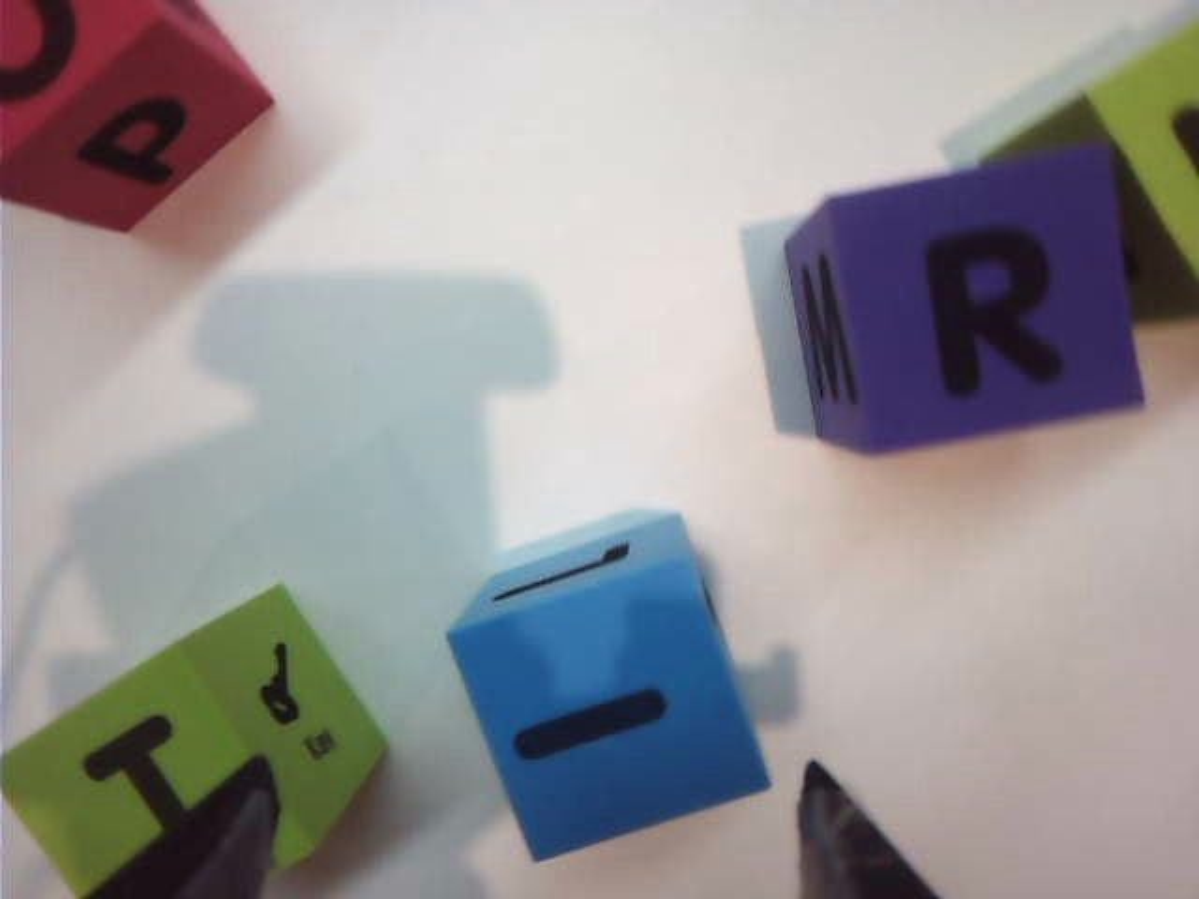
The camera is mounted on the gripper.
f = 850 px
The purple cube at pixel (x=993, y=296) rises 0.051 m from the table.
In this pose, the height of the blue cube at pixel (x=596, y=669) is 0.051 m.
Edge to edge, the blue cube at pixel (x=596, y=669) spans 0.050 m.
